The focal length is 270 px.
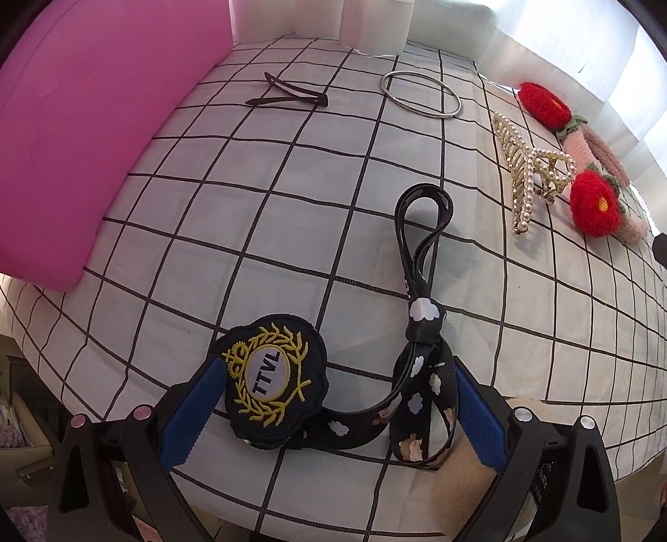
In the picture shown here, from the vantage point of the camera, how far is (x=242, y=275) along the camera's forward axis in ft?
0.41

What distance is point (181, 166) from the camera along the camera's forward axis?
0.493 feet

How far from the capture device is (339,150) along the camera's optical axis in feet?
0.50

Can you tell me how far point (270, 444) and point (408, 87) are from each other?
263mm

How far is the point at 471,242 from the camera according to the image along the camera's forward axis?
5.23 inches

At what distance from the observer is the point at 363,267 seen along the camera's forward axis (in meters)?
0.13

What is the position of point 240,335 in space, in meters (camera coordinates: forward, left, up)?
(0.107, 0.040, -0.028)

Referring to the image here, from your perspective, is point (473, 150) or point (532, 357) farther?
point (473, 150)

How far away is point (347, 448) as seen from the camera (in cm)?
8.8

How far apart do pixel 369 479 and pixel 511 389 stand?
0.283 feet

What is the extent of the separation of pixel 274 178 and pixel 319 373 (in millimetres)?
108

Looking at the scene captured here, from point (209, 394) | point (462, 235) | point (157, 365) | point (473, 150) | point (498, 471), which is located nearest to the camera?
point (498, 471)

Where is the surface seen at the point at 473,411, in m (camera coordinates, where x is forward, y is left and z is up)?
(0.075, -0.050, -0.049)

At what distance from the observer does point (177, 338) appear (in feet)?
0.37

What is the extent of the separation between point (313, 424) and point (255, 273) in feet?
0.24

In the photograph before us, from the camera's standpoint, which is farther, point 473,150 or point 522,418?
point 473,150

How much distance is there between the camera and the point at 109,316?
0.379ft

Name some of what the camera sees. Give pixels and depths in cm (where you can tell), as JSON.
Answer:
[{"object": "black badge", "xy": [276, 379], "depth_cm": 9.7}, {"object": "black lanyard", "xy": [421, 253], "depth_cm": 11.9}, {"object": "pink box", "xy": [75, 145]}, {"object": "silver bangle", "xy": [421, 95]}]
